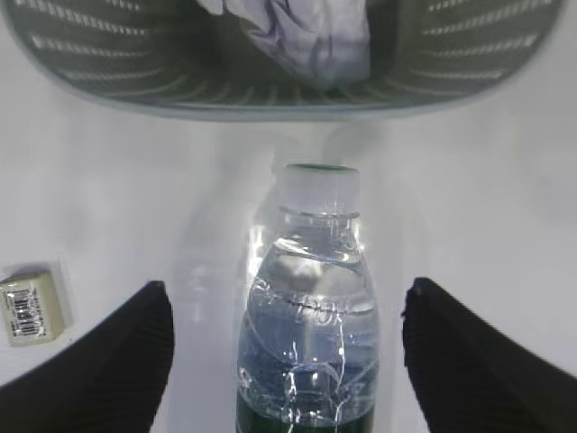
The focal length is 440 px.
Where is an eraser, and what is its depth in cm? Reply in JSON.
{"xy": [32, 308], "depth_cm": 20.7}
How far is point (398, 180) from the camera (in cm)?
21.4
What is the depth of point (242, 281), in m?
0.220
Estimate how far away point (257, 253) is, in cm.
21.8
